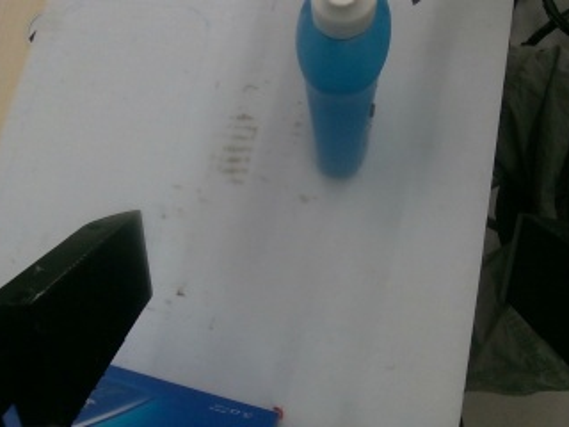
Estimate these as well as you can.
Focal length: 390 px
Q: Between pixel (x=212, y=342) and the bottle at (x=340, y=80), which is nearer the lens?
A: The bottle at (x=340, y=80).
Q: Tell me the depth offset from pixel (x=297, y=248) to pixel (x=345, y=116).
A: Roughly -11.0cm.
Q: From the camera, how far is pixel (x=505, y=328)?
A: Roughly 43.1cm.
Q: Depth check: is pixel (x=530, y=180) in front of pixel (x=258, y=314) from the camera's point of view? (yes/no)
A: No.
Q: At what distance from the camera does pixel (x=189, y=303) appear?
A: Roughly 35.6cm.
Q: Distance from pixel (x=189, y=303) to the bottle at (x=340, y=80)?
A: Roughly 24.4cm.
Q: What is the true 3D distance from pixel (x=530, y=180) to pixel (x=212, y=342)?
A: Roughly 43.6cm.
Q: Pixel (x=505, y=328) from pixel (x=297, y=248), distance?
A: Roughly 26.8cm.
